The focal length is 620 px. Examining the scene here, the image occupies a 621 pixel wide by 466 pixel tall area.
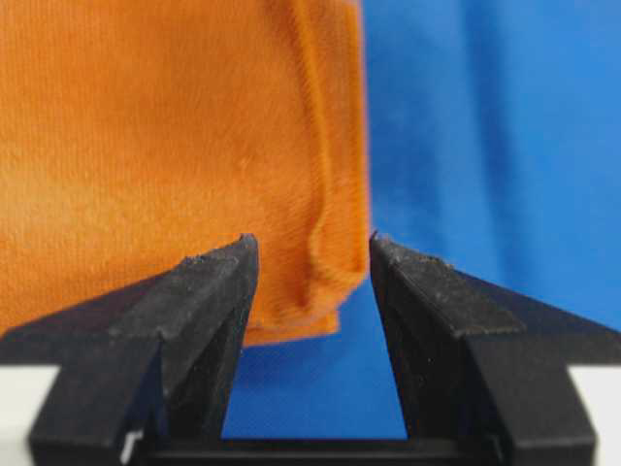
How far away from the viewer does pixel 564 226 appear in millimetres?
231

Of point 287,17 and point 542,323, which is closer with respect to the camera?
point 542,323

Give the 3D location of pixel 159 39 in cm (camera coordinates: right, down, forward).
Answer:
(-5.4, -7.3, 23.6)

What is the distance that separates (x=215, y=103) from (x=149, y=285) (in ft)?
0.465

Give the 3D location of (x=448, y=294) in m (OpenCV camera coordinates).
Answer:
(0.024, 0.011, 0.101)

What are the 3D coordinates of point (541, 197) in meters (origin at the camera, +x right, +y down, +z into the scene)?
(0.092, -0.012, 0.234)

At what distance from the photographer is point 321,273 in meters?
0.207

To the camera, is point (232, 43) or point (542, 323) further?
point (232, 43)

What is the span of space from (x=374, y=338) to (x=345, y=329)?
0.035ft

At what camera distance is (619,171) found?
0.236m

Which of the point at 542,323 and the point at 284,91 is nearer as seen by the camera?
the point at 542,323

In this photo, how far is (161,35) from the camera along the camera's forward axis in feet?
0.776

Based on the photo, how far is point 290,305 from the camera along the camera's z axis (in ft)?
0.681

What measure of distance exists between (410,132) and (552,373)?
178 millimetres

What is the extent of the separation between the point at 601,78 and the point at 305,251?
5.55 inches

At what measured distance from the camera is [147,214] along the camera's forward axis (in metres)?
0.223

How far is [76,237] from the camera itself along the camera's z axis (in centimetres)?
21.9

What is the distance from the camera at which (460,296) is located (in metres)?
0.099

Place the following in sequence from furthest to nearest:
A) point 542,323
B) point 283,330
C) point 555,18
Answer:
point 555,18
point 283,330
point 542,323

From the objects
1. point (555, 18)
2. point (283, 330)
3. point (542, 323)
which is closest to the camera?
point (542, 323)

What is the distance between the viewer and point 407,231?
9.11 inches

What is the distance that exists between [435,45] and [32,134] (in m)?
0.160

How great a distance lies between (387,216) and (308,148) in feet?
0.131
